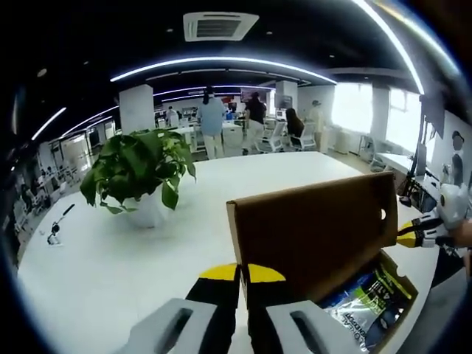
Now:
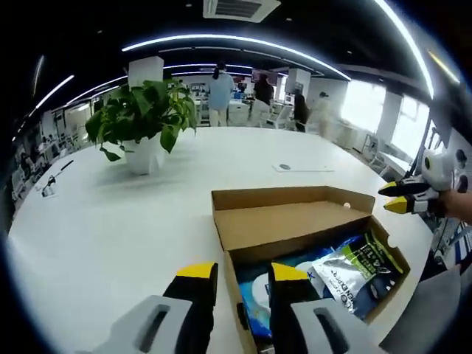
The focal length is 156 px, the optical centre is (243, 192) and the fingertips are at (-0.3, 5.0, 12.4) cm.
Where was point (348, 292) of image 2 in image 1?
[361, 330]
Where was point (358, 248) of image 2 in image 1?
[370, 287]
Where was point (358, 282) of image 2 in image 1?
[369, 319]
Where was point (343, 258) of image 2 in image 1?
[356, 300]
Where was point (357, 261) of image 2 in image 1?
[368, 299]
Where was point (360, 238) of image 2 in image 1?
[371, 276]
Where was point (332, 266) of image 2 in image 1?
[347, 310]
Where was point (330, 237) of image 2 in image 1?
[345, 282]
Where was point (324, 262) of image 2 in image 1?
[339, 308]
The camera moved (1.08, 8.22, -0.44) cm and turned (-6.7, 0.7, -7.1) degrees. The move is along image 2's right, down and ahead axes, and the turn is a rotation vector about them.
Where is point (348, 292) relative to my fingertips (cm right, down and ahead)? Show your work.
Same point in image 1: (361, 330)
Lens distortion: too large to triangulate
Depth by eye ~ 13.8 cm
Right of the camera ~ 14.0 cm
Down from the camera ~ 13.3 cm
Offset = (right, down, depth) - fingertips = (14.0, 13.3, 13.8) - (-0.3, 5.0, 12.4) = (14.3, 8.3, 1.4) cm
Would closing now pinch that exact spot? no
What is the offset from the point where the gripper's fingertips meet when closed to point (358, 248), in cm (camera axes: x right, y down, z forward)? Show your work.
Same point in image 1: (370, 287)
Lens distortion: too large to triangulate
Depth by eye ~ 19.7 cm
Right of the camera ~ 19.6 cm
Down from the camera ~ 9.6 cm
Offset = (right, down, depth) - fingertips = (19.6, 9.6, 19.7) - (-0.3, 5.0, 12.4) = (19.9, 4.6, 7.3) cm
Would closing now pinch that exact spot? no
